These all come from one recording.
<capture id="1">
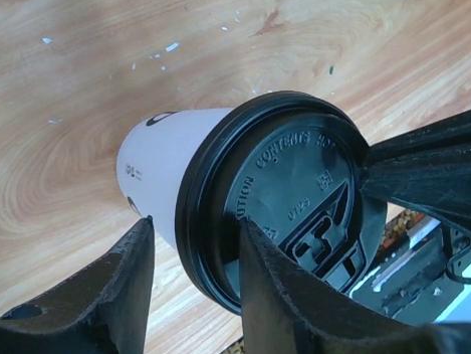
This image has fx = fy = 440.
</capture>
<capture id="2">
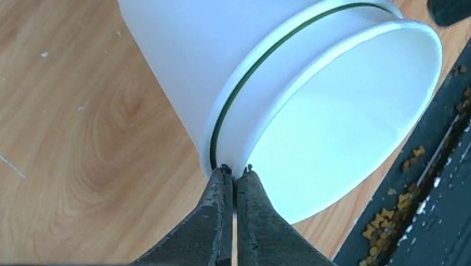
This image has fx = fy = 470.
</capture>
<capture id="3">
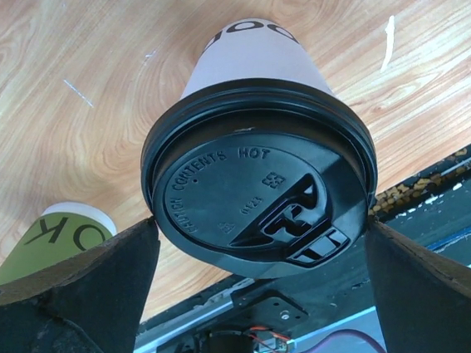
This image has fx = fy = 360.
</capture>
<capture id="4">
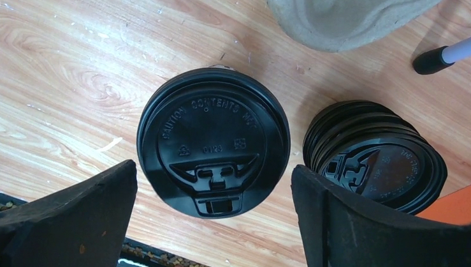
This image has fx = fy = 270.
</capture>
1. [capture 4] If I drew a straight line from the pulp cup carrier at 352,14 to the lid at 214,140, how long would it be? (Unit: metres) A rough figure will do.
0.12 m
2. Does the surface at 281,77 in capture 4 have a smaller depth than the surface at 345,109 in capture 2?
No
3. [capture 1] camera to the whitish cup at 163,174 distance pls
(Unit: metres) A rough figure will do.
0.18 m
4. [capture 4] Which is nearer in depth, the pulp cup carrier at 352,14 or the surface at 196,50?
The pulp cup carrier at 352,14
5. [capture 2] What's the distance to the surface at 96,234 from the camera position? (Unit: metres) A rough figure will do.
0.30 m
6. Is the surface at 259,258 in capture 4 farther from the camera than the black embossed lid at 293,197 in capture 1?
Yes
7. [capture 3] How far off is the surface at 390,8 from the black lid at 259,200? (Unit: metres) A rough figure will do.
0.15 m
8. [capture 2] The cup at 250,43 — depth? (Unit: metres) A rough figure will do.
0.13 m
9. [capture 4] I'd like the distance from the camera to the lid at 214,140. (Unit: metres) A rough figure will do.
0.15 m
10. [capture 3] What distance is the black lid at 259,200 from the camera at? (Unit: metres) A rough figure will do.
0.13 m
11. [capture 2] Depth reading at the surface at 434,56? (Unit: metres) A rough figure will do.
0.15 m
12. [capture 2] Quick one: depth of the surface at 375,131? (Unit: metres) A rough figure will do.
0.18 m
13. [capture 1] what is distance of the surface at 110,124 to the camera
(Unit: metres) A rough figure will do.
0.23 m
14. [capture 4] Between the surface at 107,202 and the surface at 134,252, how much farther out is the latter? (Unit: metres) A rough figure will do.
0.25 m
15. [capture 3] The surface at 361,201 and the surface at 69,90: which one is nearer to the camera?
The surface at 361,201
